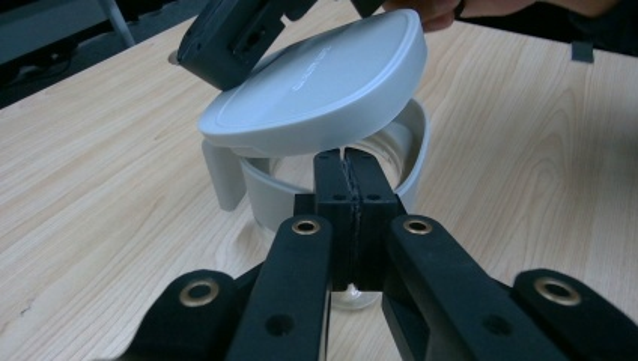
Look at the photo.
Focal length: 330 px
please estimate depth for pixel (325, 218)
Reply in plain English.
Looks like 7.8 centimetres.
Give the depth of pixel (190, 131) relative to the camera. Reply in plain English.
I'd say 30.6 centimetres.
What distance separates pixel (136, 161) from the camera? Reply in plain English.
Roughly 28.1 centimetres from the viewpoint.
need distance pixel (325, 218) to pixel (390, 47)
Reply in plain English.
Just about 5.7 centimetres.
